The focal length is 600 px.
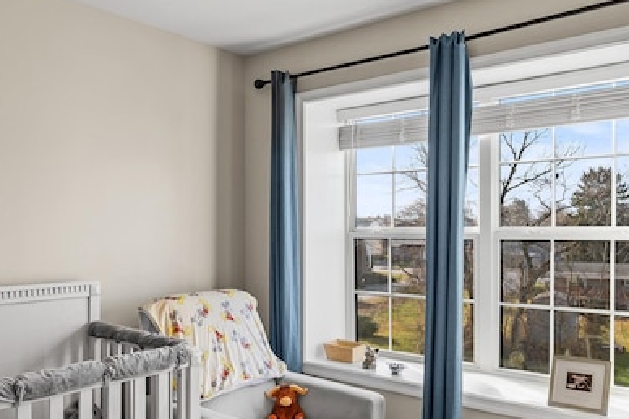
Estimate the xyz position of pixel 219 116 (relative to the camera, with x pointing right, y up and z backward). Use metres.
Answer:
(-0.56, 0.55, -3.53)

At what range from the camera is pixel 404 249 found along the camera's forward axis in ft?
11.1

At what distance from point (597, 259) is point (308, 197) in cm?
150

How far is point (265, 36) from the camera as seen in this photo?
3355mm

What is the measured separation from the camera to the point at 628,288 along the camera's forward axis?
8.78 feet

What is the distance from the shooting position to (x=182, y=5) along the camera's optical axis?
2885 millimetres

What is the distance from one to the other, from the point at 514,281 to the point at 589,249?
38 centimetres

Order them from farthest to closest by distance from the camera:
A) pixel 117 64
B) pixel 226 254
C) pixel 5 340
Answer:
pixel 226 254 → pixel 117 64 → pixel 5 340

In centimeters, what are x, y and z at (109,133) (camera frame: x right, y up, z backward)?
(-102, 37, -296)

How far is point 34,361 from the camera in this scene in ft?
8.31

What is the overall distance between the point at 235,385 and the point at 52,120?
1494mm

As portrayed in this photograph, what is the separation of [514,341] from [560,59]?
135cm

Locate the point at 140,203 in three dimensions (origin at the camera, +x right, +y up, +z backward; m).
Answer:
(-0.91, 0.03, -3.09)

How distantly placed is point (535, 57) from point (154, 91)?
1.88m

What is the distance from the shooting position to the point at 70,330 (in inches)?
105

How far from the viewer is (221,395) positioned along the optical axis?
9.08ft

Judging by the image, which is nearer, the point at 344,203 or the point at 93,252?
the point at 93,252

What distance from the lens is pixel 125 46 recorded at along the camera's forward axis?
3.04 m

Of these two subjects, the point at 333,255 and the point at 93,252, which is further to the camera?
the point at 333,255

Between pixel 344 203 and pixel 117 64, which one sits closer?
pixel 117 64

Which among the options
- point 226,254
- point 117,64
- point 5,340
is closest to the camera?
point 5,340

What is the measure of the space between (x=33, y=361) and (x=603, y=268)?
8.40 feet

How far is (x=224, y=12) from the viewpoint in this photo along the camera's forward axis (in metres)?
2.97
